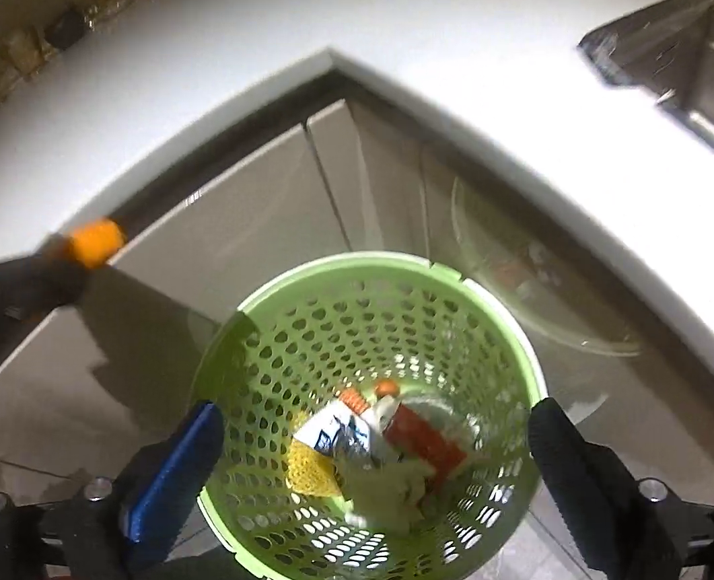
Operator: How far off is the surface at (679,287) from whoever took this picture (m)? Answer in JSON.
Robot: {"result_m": 0.119}
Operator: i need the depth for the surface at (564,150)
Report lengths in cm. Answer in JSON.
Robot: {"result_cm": 15.8}
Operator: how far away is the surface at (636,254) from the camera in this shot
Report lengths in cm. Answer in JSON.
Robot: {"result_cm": 13.0}
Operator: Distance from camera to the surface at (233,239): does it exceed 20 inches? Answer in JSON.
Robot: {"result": false}
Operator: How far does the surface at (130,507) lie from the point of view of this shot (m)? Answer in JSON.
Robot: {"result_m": 0.069}
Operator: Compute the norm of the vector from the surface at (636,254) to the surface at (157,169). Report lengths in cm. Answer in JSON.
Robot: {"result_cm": 25.5}
